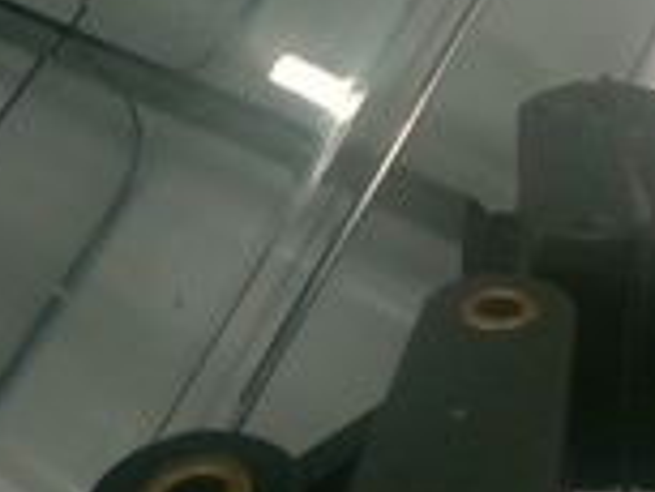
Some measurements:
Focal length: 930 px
The estimated depth of point (413, 14) from the camera is five inches.
From the camera, point (297, 151) is more distant than point (511, 237) by two inches.
Depth-wise, of point (2, 211) and point (554, 404), the nearer is point (554, 404).
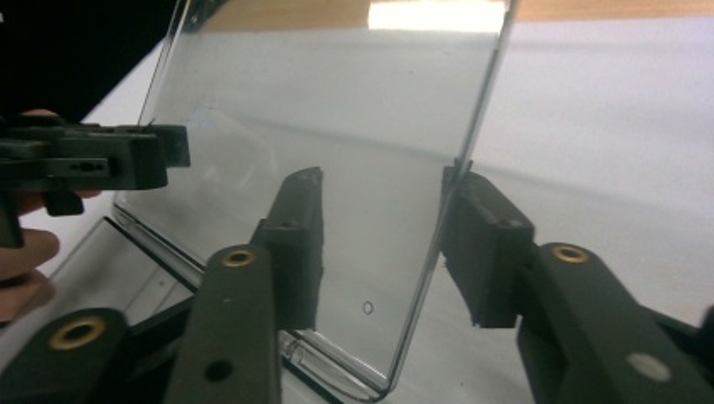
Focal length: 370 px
The estimated depth of point (494, 196) from the camera is three inches.
Depth-wise, of point (123, 150) and point (253, 372), the nearer is point (253, 372).
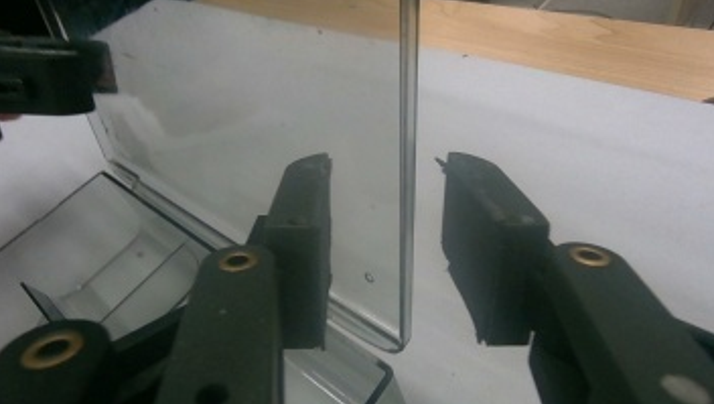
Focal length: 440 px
The estimated depth of point (514, 27) from the camera is thirteen inches.
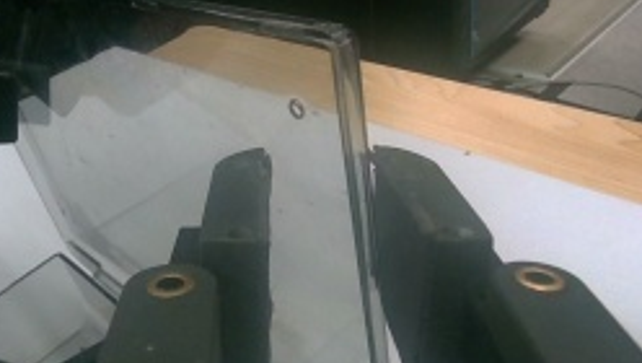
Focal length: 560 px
The estimated depth of point (68, 312) from the camera is ten inches.
